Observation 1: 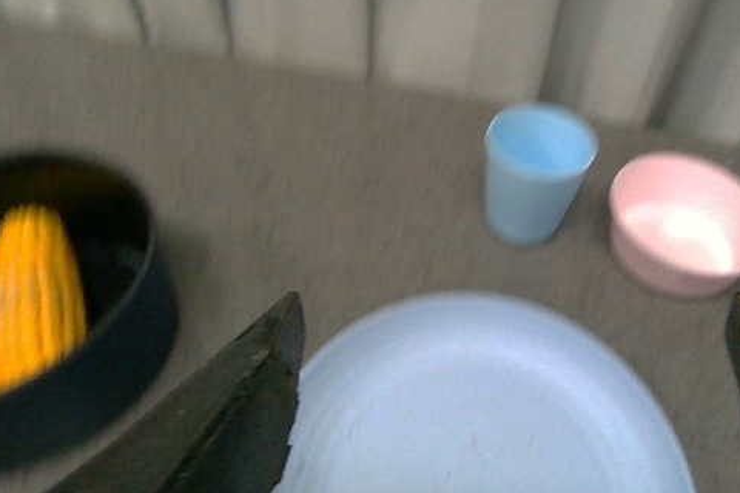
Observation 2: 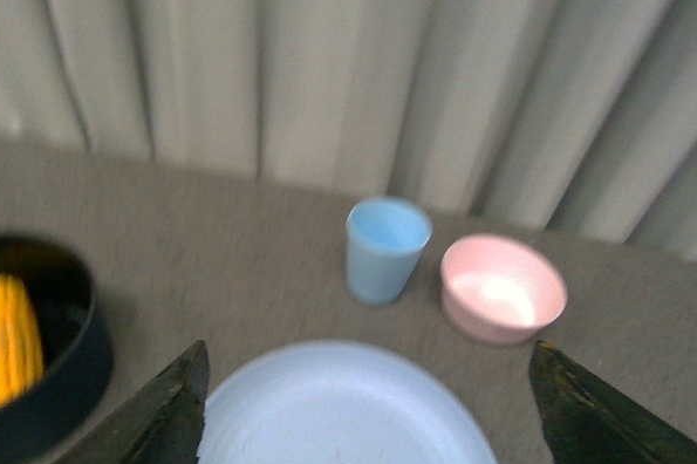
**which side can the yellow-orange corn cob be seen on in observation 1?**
left

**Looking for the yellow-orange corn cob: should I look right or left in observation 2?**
left

